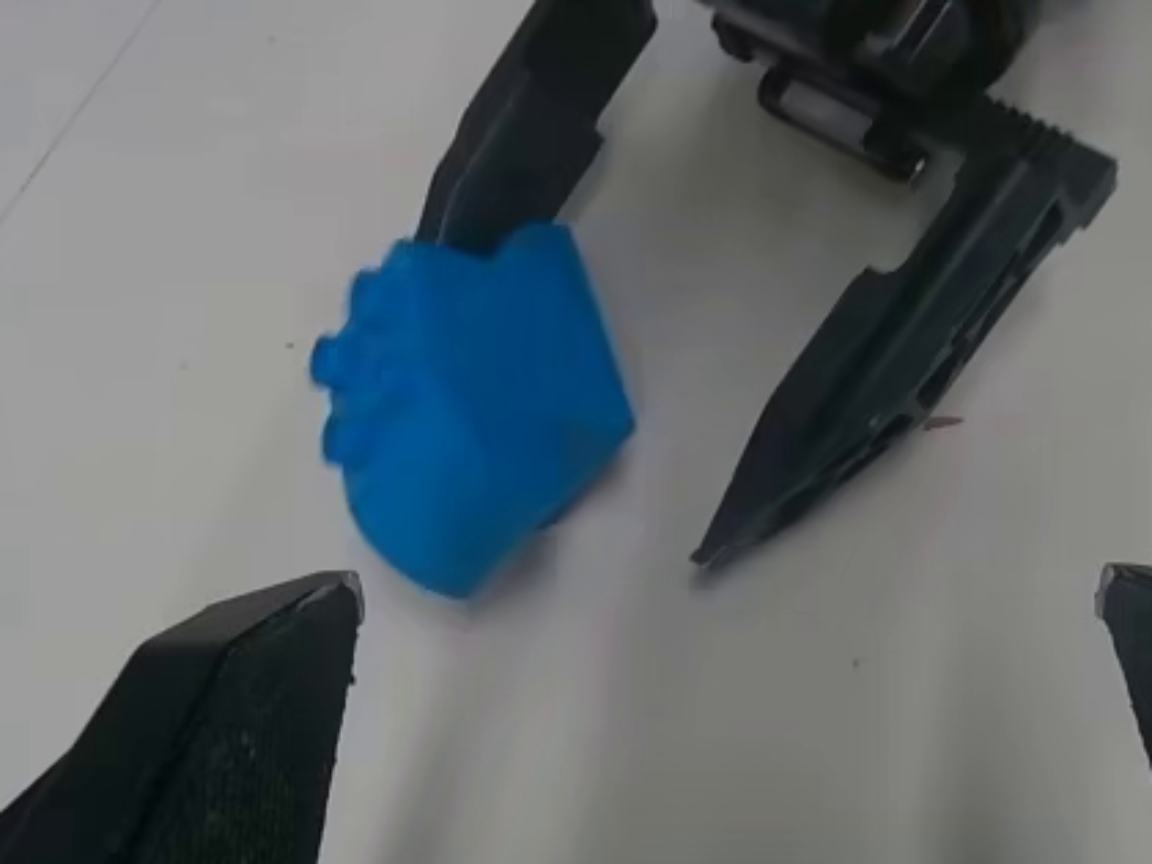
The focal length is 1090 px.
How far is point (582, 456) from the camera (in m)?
0.175
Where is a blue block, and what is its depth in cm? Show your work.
Pixel: (470, 377)
Opposite edges: (414, 241), (517, 551)
Size in the image = √((517 - 414)² + (551 - 241)²) = 327 px
Real size ≈ 5.3 cm
Distance = focal length × real size / size in the image = 1090 × 5.3 / 327 = 17.7 cm
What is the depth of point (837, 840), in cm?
15.7
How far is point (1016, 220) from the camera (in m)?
0.153
